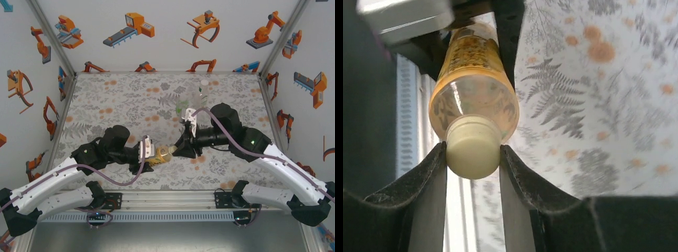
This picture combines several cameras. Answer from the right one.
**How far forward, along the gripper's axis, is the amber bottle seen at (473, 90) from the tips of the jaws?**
That'd be 0.032 meters.

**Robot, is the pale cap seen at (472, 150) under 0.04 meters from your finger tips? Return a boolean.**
True

